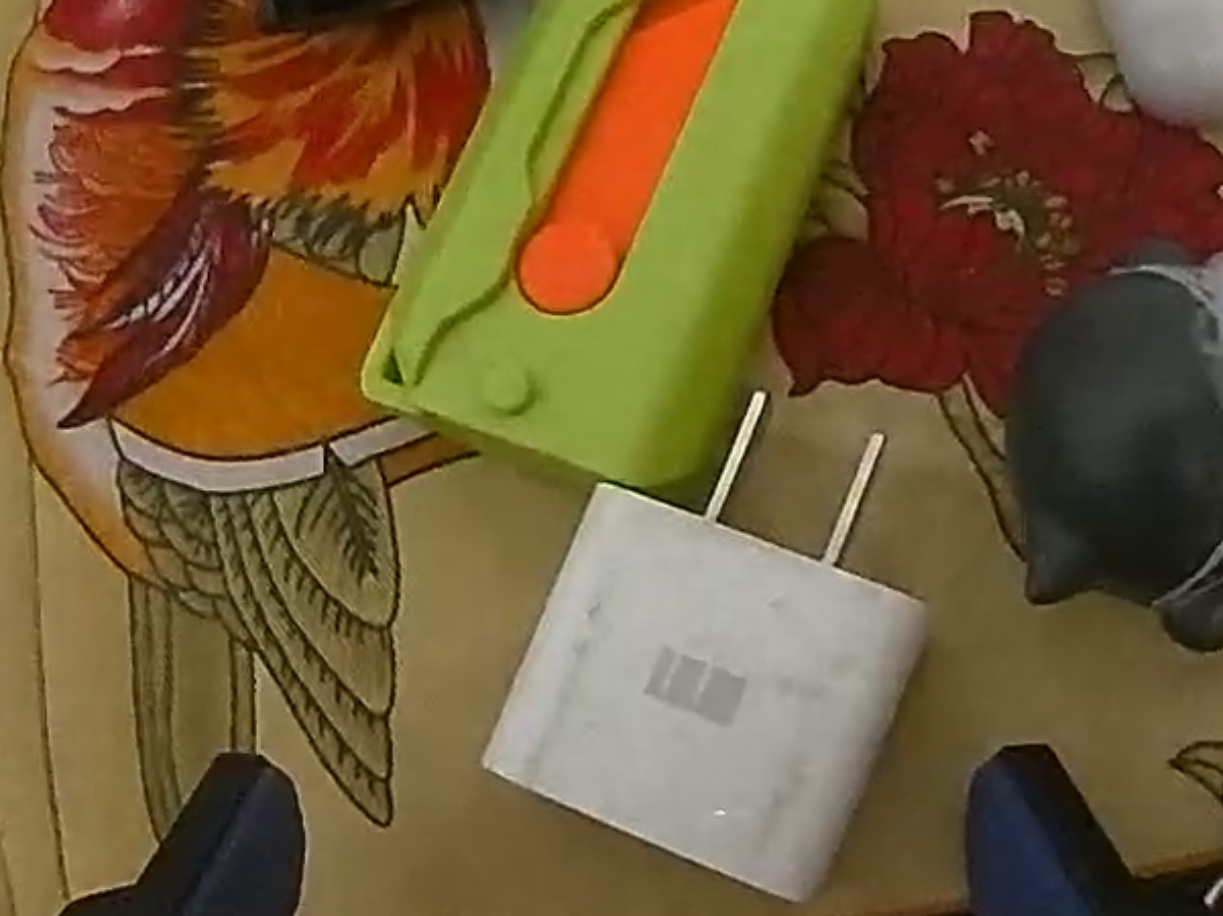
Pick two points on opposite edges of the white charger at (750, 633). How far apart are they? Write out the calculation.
Real span ~ 3.5 cm
Edges: (566, 557), (901, 696)
Apparent span = sqrt((901 - 566)**2 + (696 - 557)**2) = 363 px
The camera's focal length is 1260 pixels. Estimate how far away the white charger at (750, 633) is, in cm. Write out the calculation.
Depth = focal length * real span / apparent span = 1260 * 3.5 / 363 = 12.1 cm
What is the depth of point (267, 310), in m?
0.158
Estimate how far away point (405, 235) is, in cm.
15.8
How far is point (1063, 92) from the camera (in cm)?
14.4
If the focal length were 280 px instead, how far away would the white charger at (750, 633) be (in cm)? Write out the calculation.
Depth = focal length * real span / apparent span = 280 * 3.5 / 363 = 2.7 cm
